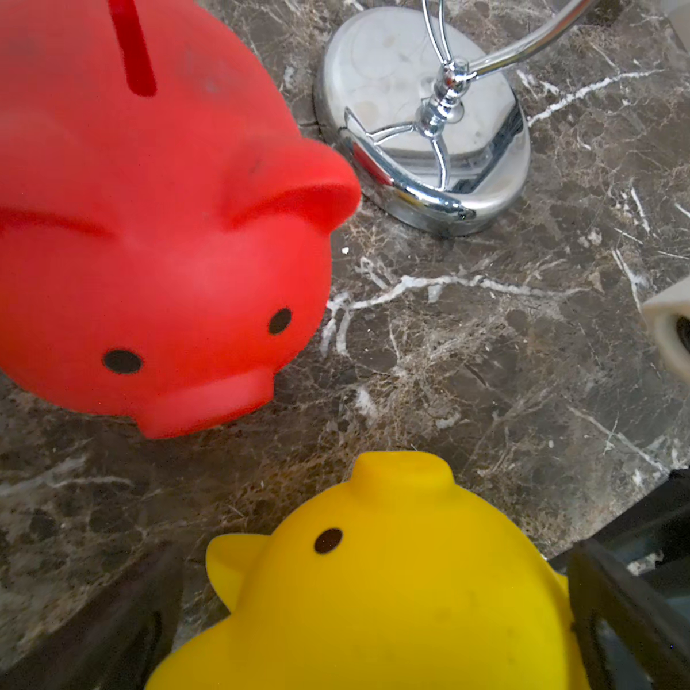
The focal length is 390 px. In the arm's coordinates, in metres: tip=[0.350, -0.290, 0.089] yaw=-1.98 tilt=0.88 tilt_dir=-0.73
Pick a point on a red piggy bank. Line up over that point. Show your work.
Red piggy bank: at (126, 202)
Where the gripper would land: (372, 562)
Error right in the picture ≈ -0.061 m
Error up in the picture ≈ 0.064 m
Picture right, in the arm's axes = (cos(yaw), sin(yaw)) = (cos(-1.98), sin(-1.98)) = (-0.398, -0.917)
Picture up, in the arm's axes = (-sin(yaw), cos(yaw)) = (0.917, -0.398)
Move = error right × picture right + error up × picture up = -0.061 × (-0.398, -0.917) + 0.064 × (0.917, -0.398) = (0.083, 0.030) m
New position = tip + move = (0.350, -0.290) + (0.083, 0.030) = (0.433, -0.260) m
Distance to move = √(0.083² + 0.030²) = 0.088 m
Already lined up (within 0.02 m)? 0.088 ≥ 0.02, so no
